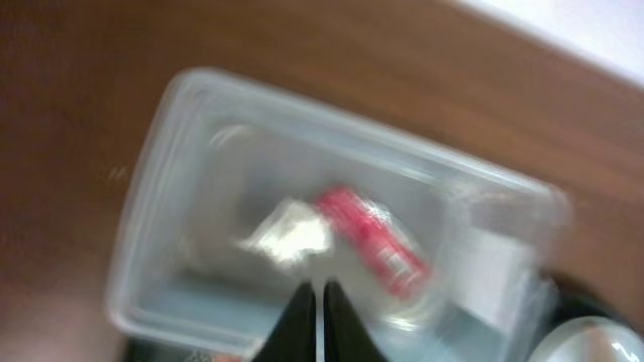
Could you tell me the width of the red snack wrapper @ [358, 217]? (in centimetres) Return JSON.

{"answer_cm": 4.8}

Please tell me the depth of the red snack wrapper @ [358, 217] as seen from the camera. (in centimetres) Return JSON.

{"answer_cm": 34.1}

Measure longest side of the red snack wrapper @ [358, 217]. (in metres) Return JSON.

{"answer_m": 0.145}

